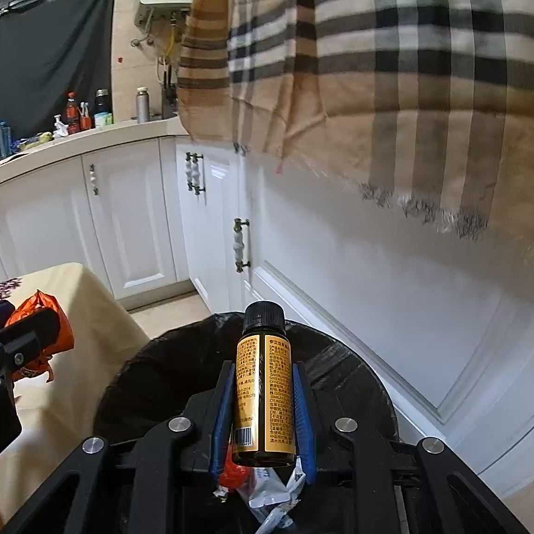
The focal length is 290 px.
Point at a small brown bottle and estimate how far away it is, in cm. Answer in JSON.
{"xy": [264, 412], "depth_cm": 9.5}
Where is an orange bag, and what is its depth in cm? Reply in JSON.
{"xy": [40, 300], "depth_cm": 12.7}
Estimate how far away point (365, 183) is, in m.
0.210
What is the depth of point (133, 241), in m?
1.042
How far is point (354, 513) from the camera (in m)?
0.047
